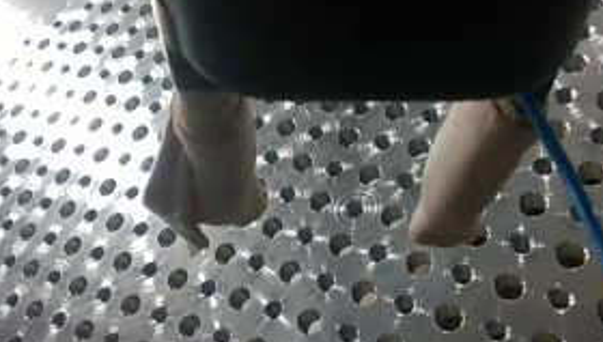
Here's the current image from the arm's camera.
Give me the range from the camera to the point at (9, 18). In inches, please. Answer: It's roughly 15.0 inches from the lens.
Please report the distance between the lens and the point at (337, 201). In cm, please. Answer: The depth is 23.0 centimeters.
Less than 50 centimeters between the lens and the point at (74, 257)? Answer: yes
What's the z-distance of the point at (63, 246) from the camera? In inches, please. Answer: Somewhere near 10.5 inches.
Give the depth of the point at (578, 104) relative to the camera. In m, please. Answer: Maybe 0.215 meters.
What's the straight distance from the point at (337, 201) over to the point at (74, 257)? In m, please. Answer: Estimated: 0.110 meters.
